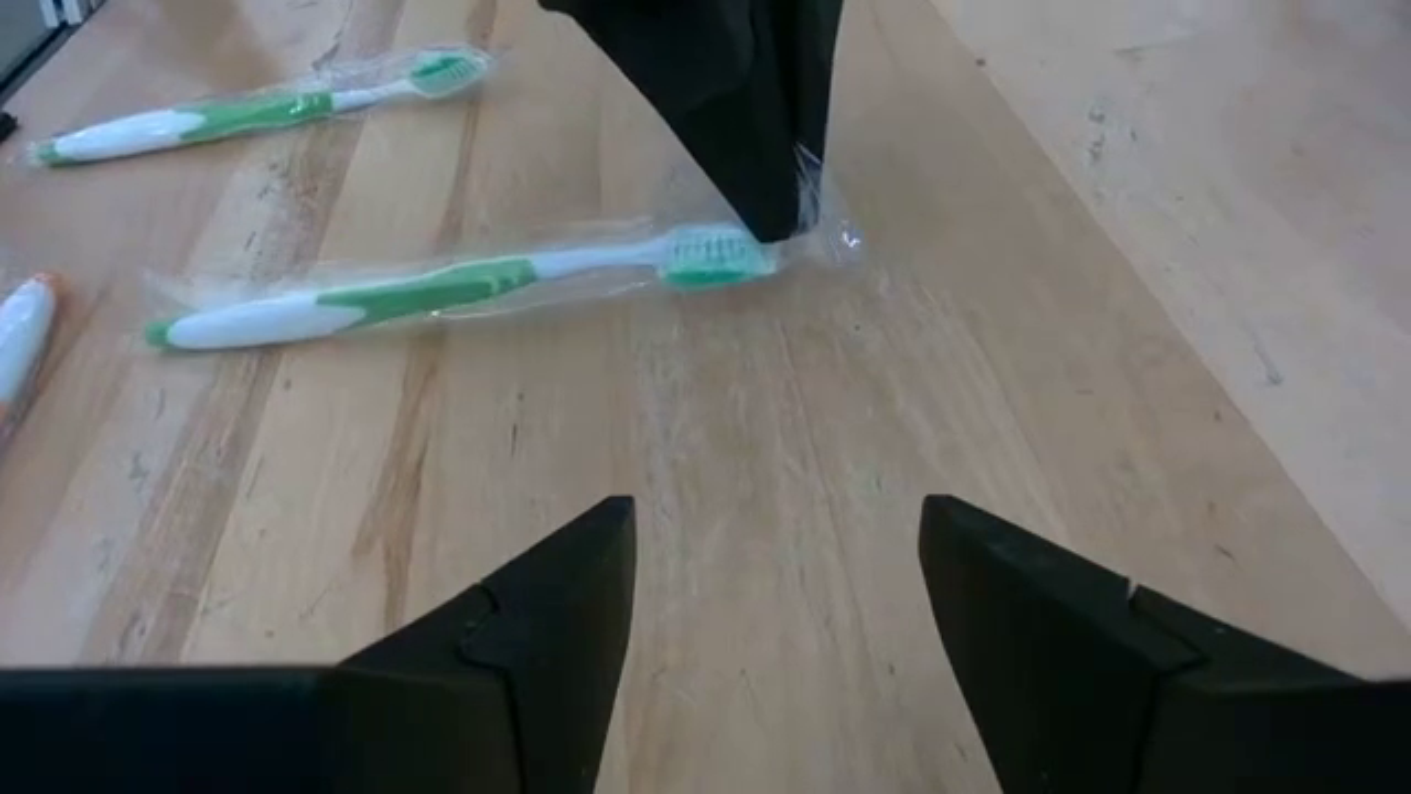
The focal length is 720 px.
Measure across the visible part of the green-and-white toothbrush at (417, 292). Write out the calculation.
True size ~ 18.6 cm
Edges: (145, 328), (766, 247)
Apparent size = sqrt((766 - 145)**2 + (328 - 247)**2) = 626 px
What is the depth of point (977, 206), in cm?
20.9
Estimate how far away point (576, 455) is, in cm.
16.9
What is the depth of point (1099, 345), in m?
0.172
